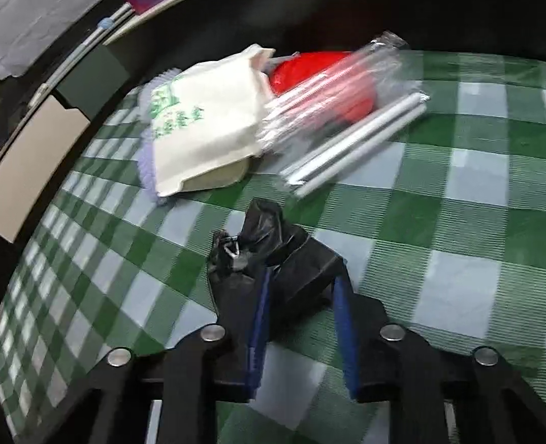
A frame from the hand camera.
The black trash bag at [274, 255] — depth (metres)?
Somewhere near 0.13 metres.
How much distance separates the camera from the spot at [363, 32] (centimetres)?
The camera is 19 centimetres from the spot at [363, 32].
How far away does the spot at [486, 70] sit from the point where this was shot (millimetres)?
About 148 millimetres.
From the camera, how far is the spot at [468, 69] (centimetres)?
Somewhere near 16 centimetres.
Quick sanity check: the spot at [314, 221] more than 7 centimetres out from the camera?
yes
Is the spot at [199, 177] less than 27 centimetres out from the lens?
yes
